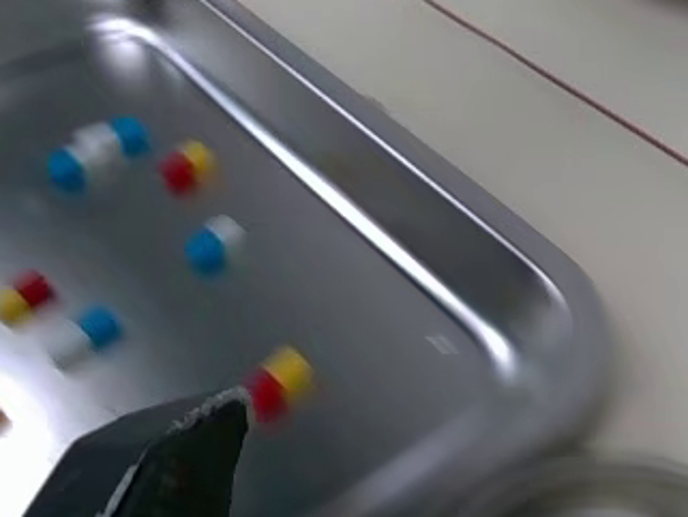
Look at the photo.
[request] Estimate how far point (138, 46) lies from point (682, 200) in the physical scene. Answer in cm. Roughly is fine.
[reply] 24 cm
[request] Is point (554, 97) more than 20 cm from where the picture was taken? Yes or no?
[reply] yes
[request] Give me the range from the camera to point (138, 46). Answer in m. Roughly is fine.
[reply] 0.39 m
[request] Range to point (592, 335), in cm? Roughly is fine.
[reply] 22 cm
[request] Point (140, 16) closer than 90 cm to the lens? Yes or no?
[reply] yes
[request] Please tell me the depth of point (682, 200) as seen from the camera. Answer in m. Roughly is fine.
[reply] 0.29 m
